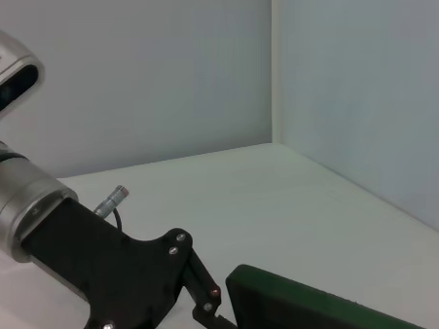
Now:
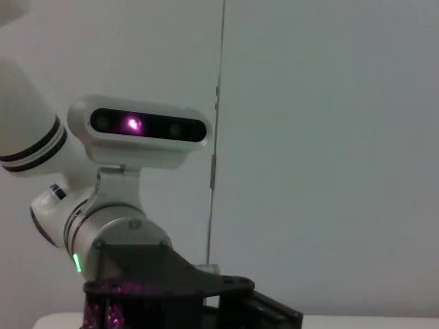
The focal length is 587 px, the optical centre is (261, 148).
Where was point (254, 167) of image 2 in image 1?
[22, 33]
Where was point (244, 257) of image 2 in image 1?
[34, 128]
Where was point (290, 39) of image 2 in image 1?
out of view
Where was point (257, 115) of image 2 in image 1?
out of view
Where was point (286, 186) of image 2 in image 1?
[64, 48]
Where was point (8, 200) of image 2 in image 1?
out of view
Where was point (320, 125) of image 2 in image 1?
out of view
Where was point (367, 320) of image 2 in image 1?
[170, 164]
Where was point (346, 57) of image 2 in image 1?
out of view
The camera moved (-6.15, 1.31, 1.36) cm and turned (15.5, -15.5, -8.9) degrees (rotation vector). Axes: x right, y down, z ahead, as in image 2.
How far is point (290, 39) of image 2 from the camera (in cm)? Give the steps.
Match in image 1: out of view, so can't triangulate
Estimated depth ≈ 70.7 cm
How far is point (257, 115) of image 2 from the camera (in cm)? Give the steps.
Match in image 1: out of view, so can't triangulate
Estimated depth ≈ 71.7 cm
